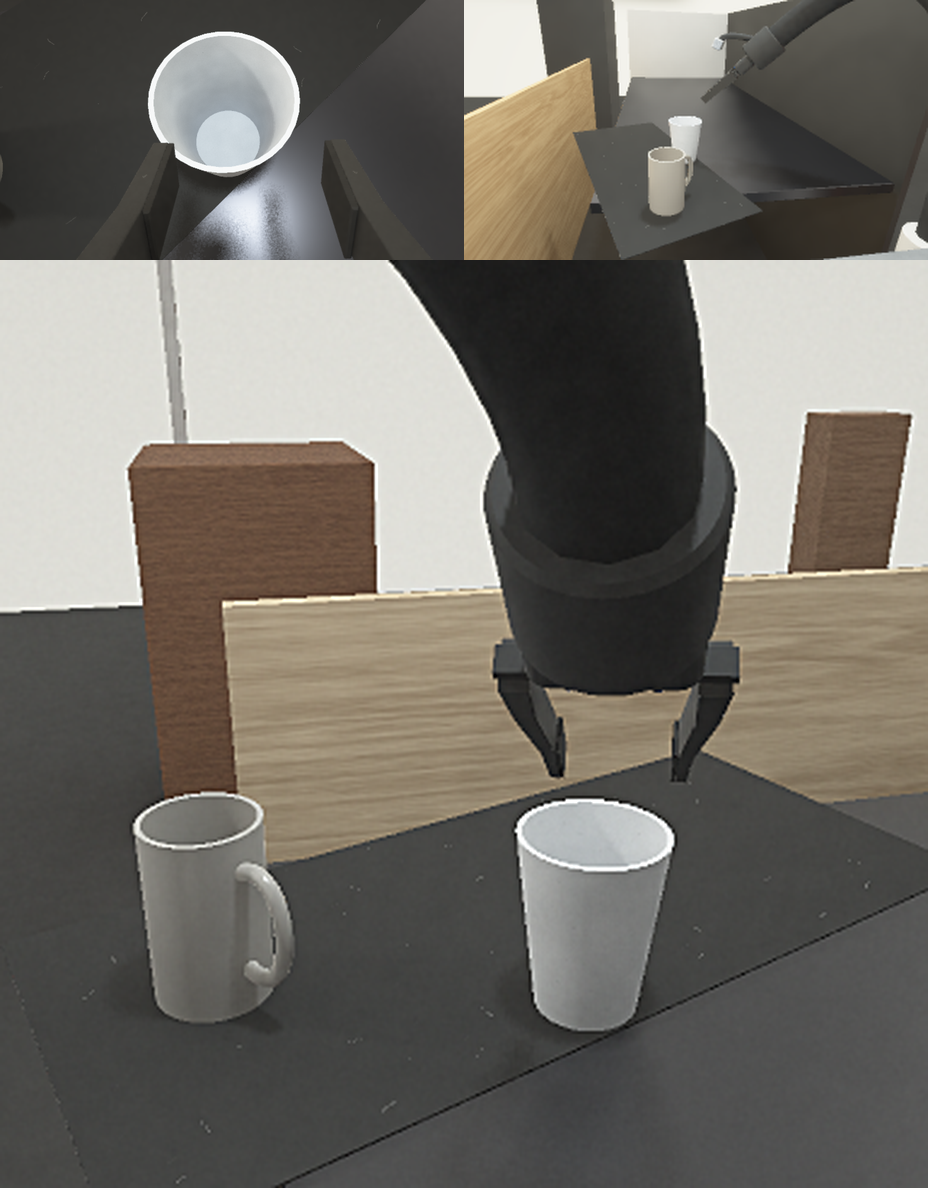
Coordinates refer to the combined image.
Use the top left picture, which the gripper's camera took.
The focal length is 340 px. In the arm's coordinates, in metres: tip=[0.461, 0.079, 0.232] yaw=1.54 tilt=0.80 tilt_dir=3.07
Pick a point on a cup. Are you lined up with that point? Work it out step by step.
Cup: at (224, 102)
Where the gripper would land if lowered straight down: (241, 200)
Gap right in the picture ~ -0.014 m
Gap up in the picture ~ 0.080 m
Picture right, in the arm's axes = (cos(yaw), sin(yaw)) = (cos(1.54), sin(1.54)) = (0.031, 1.000)
Picture up, in the arm's axes = (-sin(yaw), cos(yaw)) = (-1.000, 0.031)
Move = gap right * picture right + gap up * picture up = -0.014 * (0.031, 1.000) + 0.080 * (-1.000, 0.031) = (-0.080, -0.012) m
Goal = tip + move = (0.461, 0.079) + (-0.080, -0.012) = (0.381, 0.067) m
Length of the move = sqrt((-0.080)**2 + (-0.012)**2) = 0.081 m
Lined up (within 0.02 m)? 0.081 >= 0.02, so no
